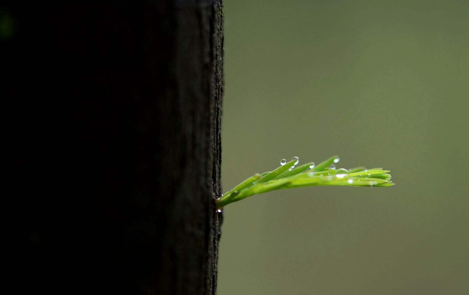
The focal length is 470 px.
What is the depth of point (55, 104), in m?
0.080
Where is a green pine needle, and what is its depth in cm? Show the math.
Position in the image: (305, 179)
Edges: (216, 199), (388, 171)
Apparent span = √((388 − 216)² + (199 − 171)²) = 174 px
Real span ≈ 4.0 cm
Depth = focal length × real span / apparent span = 470 × 4.0 / 174 = 10.8 cm
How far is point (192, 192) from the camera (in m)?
0.093
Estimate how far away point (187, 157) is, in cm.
9.1
